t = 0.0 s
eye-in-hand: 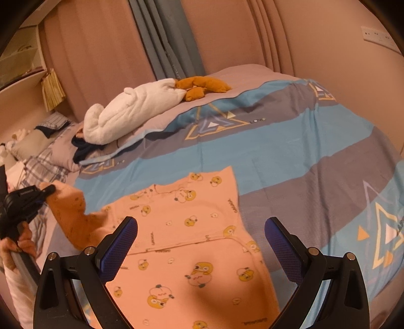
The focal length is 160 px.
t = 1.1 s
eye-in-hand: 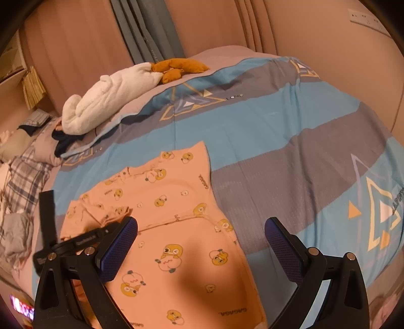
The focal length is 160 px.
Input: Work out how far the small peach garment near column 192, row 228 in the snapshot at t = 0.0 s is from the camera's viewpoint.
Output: I'd estimate 28.6 cm.
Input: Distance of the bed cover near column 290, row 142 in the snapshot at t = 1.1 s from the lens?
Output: 27.5 cm.
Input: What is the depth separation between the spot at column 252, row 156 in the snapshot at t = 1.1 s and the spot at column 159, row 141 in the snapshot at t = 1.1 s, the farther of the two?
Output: It's 13.9 cm deeper.
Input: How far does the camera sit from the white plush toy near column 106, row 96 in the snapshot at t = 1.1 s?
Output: Depth: 52.1 cm.
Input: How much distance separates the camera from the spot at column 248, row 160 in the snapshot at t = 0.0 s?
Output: Somewhere near 38.4 cm.
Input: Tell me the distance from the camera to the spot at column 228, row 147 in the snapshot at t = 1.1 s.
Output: 32.9 cm or so.
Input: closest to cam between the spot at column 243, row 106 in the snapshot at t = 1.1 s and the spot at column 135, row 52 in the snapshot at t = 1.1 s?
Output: The spot at column 243, row 106 in the snapshot at t = 1.1 s is closer.
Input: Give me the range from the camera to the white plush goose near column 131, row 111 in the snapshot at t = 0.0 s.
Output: 60.1 cm, roughly.
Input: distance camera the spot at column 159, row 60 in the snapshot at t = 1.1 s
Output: Looks like 101.7 cm.
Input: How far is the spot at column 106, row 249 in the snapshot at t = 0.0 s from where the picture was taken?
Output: It's about 6.9 cm away.
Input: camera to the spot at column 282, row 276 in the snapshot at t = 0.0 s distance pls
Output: It's roughly 17.3 cm from the lens.
